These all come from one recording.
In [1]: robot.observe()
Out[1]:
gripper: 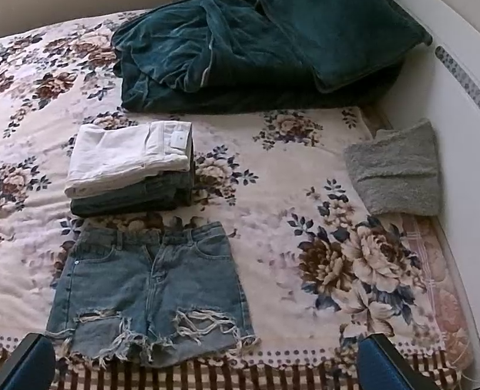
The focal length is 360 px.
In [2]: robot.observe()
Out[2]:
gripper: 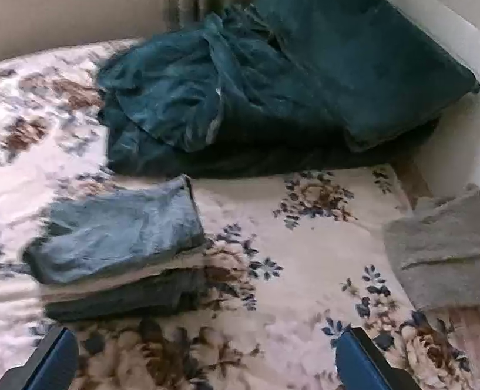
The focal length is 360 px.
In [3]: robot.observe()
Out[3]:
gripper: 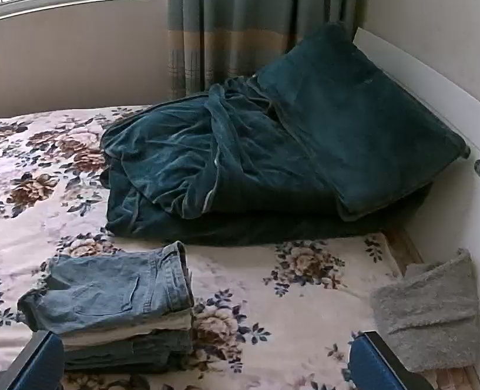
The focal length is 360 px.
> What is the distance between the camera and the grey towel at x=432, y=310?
31.0 inches
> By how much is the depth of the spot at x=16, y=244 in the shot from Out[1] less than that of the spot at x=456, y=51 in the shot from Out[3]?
5.6 inches
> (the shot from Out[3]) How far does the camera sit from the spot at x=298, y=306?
34.6 inches
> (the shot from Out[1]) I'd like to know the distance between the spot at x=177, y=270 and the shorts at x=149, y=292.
3.5 inches
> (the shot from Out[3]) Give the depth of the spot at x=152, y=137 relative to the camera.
47.0 inches
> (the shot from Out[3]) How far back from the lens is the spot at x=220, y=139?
42.5 inches
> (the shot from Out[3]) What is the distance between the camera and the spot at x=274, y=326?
32.5 inches
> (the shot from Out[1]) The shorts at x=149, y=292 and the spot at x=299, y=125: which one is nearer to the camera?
the shorts at x=149, y=292
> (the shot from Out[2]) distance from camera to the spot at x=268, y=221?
35.7 inches
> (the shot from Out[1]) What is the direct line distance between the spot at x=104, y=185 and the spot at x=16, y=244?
12.8 inches
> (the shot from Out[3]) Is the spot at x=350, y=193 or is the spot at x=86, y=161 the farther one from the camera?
the spot at x=86, y=161
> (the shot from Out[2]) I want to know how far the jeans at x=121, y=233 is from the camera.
26.2 inches
